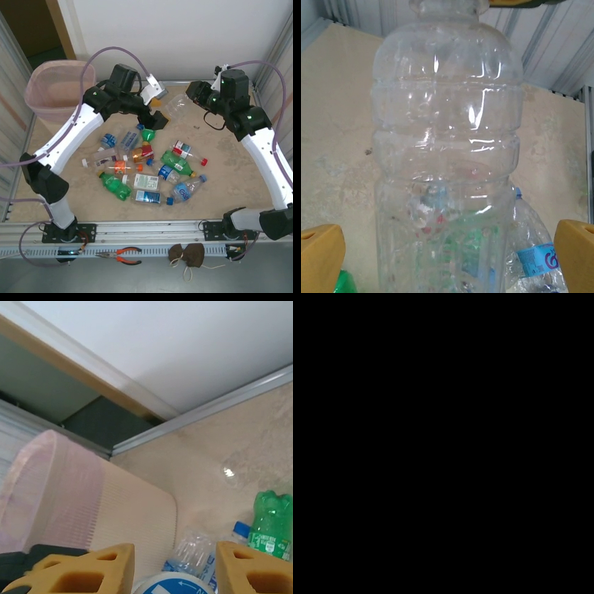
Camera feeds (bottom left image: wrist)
depth at the green bottle at pixel (271, 523) ... 39cm
the point at (19, 320) ↔ the green bottle at pixel (271, 523) distance ... 64cm
excess range of the point at (1, 341) relative to the point at (129, 368) ... 208cm
depth to the point at (164, 335) ... 60cm
farther from lens, the point at (181, 478) or the point at (96, 574) ... the point at (181, 478)
closer one (the point at (19, 320), the point at (235, 588)) ... the point at (235, 588)
distance between the point at (235, 588) and the point at (129, 368) ... 70cm
